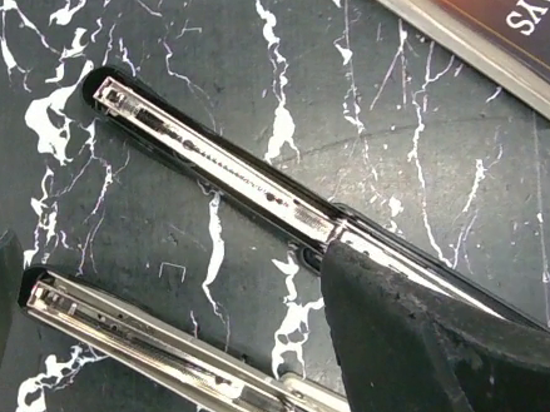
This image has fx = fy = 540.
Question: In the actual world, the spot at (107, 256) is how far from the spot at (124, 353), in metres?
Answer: 0.053 m

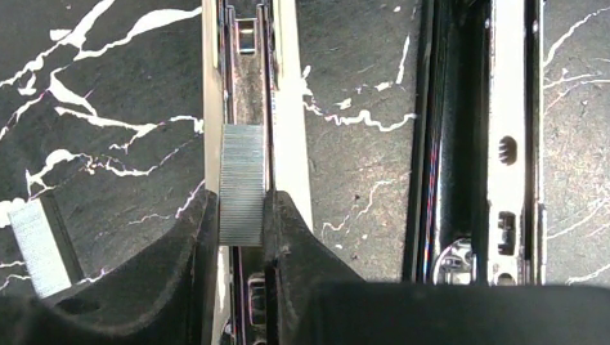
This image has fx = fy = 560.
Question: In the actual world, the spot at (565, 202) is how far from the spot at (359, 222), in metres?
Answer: 0.069 m

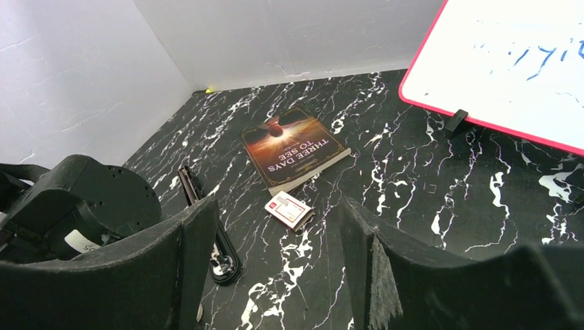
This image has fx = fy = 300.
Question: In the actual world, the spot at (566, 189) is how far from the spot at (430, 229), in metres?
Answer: 0.144 m

